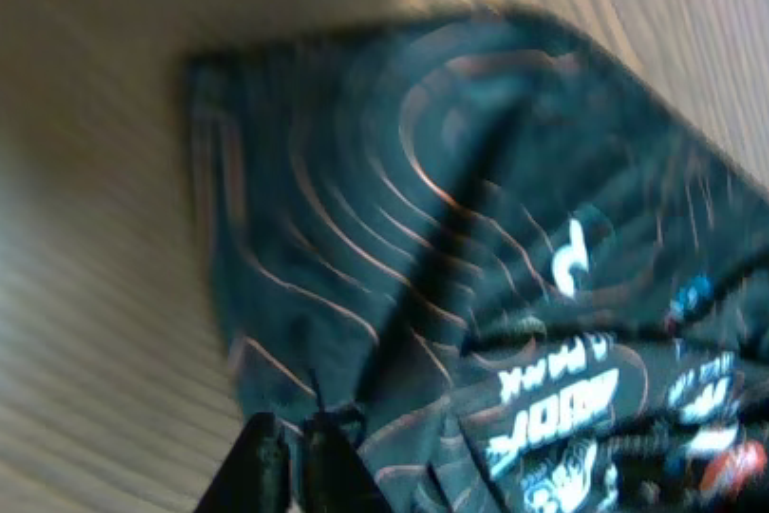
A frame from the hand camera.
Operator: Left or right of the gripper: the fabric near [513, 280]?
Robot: Right.
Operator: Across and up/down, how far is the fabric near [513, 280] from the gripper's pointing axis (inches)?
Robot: Right: 3.6 inches, then down: 2.4 inches.
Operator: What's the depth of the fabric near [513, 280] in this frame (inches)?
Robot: 10.0 inches.
